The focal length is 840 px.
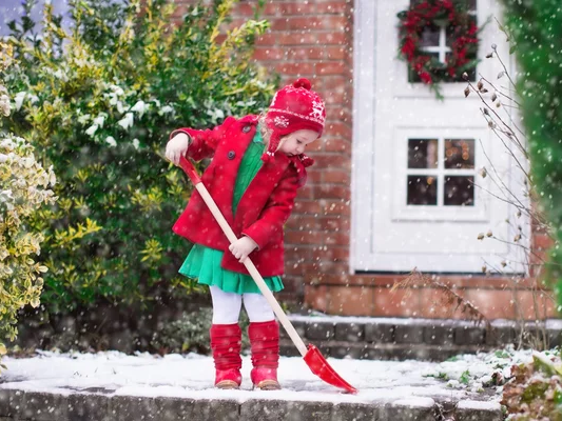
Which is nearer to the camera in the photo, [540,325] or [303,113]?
[303,113]

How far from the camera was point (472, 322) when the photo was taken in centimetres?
539

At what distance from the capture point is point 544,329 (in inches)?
182

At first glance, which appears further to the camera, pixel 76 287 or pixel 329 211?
pixel 329 211

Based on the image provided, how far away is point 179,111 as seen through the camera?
5.12 m

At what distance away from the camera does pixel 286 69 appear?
20.7ft

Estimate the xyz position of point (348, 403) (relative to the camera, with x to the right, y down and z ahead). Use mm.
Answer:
(267, 767, 3307)

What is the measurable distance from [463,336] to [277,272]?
1979 mm

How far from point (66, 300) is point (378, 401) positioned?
8.01 ft

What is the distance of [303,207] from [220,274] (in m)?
2.52

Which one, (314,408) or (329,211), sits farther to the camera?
(329,211)

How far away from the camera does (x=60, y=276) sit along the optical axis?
505 cm

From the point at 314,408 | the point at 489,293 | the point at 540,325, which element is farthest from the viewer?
the point at 489,293

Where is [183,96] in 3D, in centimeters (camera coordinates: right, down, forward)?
(-59, -70, 509)

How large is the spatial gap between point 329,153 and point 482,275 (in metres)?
1.45

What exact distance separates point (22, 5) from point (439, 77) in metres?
3.06

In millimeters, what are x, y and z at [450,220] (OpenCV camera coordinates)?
(1284, 76, 6306)

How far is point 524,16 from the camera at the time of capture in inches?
85.5

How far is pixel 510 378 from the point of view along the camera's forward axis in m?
3.79

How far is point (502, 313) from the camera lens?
5687 mm

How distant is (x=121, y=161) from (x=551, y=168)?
3416 millimetres

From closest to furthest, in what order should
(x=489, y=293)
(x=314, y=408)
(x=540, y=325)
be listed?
(x=314, y=408) → (x=540, y=325) → (x=489, y=293)

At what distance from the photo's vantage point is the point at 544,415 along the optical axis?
2897 mm
